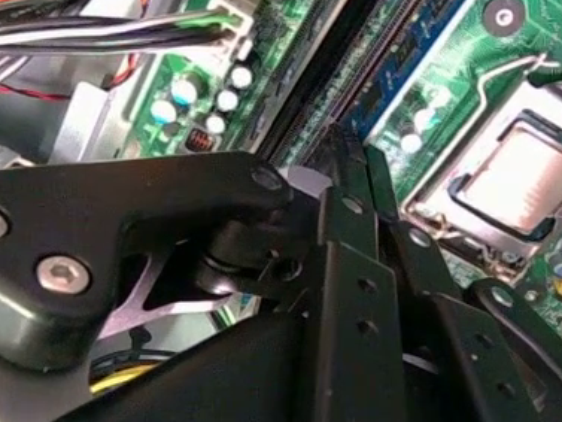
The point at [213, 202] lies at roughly 0.11 metres from the camera.
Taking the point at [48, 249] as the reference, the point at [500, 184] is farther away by 0.11 metres.
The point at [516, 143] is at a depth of 0.18 metres.
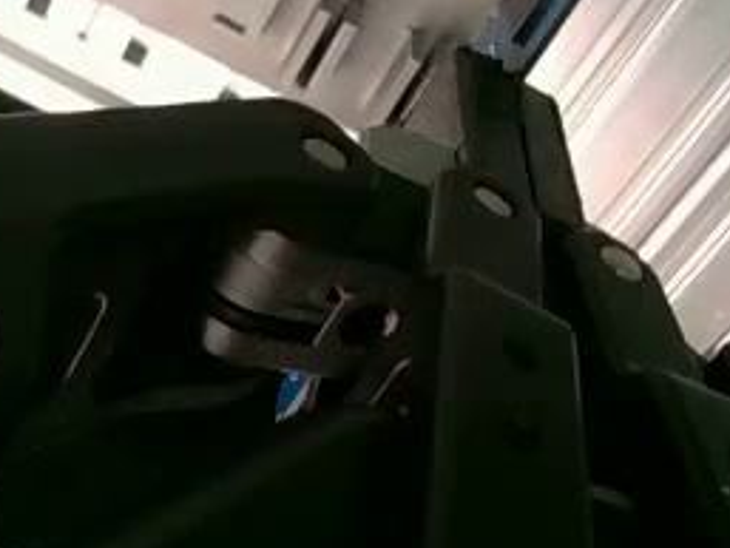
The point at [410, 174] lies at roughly 0.13 metres from the camera.
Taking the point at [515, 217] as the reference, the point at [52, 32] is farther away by 0.31 metres.
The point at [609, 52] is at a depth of 0.42 metres.
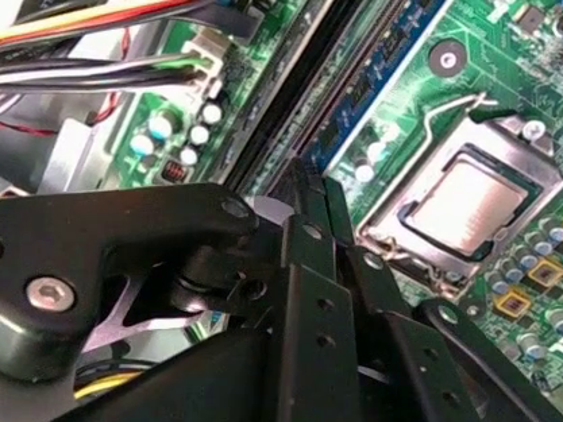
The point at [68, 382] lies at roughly 0.08 metres from the camera.
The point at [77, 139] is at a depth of 0.20 metres.
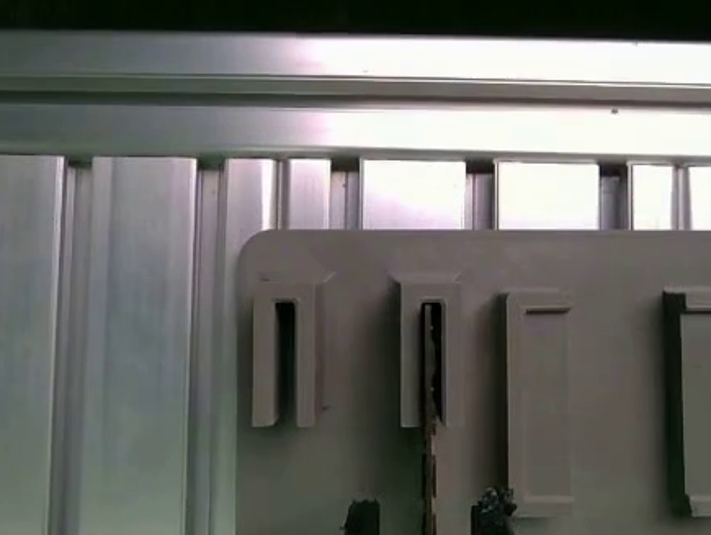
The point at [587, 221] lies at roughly 0.19 metres from the camera.
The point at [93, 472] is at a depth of 0.19 metres.
